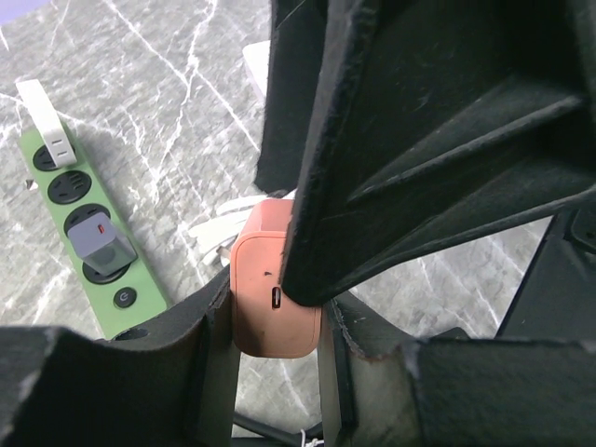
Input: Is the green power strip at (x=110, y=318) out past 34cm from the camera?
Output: no
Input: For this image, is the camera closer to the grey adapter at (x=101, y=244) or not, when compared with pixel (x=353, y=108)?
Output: no
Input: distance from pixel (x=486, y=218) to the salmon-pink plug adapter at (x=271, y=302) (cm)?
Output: 6.3cm
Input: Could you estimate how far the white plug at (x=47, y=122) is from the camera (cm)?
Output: Maybe 28.0cm.
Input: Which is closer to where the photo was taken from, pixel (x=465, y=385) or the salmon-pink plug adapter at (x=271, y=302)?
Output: pixel (x=465, y=385)
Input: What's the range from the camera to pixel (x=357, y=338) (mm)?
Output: Around 73mm.
